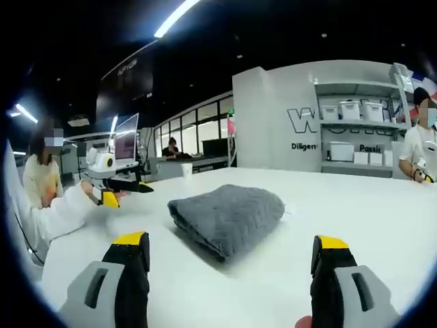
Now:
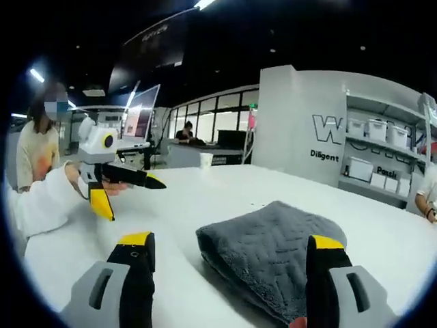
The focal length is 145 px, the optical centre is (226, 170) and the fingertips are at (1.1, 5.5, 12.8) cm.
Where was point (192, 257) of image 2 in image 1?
[171, 228]
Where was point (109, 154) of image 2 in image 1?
[111, 172]
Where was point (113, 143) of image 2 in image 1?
[113, 164]
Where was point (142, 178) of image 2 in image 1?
[136, 185]
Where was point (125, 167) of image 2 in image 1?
[123, 180]
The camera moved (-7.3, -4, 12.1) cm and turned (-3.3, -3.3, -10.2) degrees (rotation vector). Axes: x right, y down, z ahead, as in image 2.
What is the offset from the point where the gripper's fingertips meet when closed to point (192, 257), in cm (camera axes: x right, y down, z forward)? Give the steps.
Match in image 1: (171, 228)
Lens distortion: too large to triangulate
Estimated depth ≈ 18.3 cm
Right of the camera ≈ -5.0 cm
Down from the camera ≈ 13.0 cm
Offset = (right, down, depth) − fingertips = (-5.0, 13.0, 18.3) − (1.1, 5.5, 12.8) = (-6.1, 7.5, 5.5) cm
Would the fingertips close on that exact spot? no
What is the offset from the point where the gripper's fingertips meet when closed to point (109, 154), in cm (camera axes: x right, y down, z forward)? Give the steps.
Match in image 1: (111, 172)
Lens distortion: too large to triangulate
Estimated depth ≈ 21.1 cm
Right of the camera ≈ -22.4 cm
Down from the camera ≈ -3.0 cm
Offset = (right, down, depth) − fingertips = (-22.4, -3.0, 21.1) − (1.1, 5.5, 12.8) = (-23.5, -8.5, 8.3) cm
Would the fingertips close on that exact spot? no
